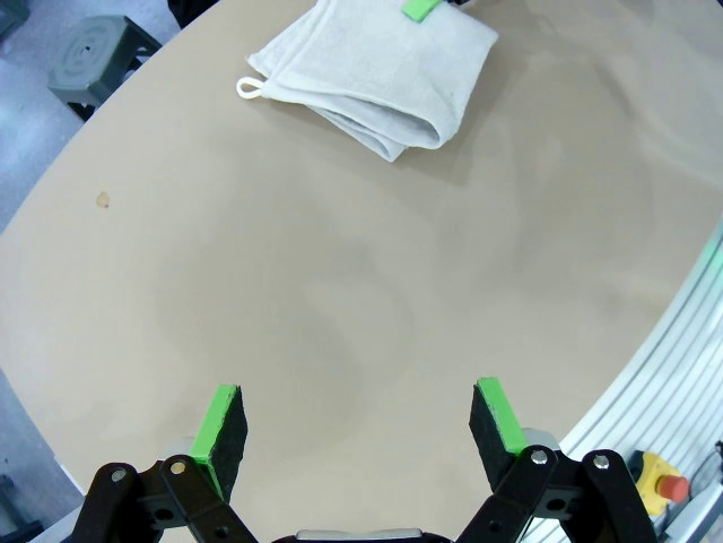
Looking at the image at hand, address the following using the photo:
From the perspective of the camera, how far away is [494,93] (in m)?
0.371

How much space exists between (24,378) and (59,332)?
0.291 feet

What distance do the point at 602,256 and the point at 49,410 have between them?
61.6cm

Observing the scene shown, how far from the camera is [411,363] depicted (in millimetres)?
354

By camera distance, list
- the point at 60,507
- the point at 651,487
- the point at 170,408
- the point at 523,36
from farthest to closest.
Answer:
1. the point at 60,507
2. the point at 651,487
3. the point at 523,36
4. the point at 170,408

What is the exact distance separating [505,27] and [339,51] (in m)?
0.189

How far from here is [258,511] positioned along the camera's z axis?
34.4cm

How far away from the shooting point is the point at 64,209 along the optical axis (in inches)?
14.27

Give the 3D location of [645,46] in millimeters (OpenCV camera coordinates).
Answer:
(373, -301, 379)

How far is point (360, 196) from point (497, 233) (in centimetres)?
13.0

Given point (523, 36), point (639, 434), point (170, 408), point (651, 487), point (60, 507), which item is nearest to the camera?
point (170, 408)

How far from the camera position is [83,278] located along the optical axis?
0.358 meters

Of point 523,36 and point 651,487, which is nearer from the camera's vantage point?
point 523,36

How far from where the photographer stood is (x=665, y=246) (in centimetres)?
36.1

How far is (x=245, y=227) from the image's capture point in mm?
361

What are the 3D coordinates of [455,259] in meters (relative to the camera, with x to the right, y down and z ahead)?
(0.086, -0.016, 0.360)

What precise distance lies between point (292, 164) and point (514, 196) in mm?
211

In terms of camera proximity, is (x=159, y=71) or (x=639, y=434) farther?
(x=639, y=434)

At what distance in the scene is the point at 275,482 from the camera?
0.347m

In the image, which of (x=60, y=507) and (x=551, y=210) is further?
(x=60, y=507)

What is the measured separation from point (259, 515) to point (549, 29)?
1.992 ft

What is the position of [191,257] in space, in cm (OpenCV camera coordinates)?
(-15.7, -1.9, 36.0)

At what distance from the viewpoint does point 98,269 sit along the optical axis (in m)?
0.359
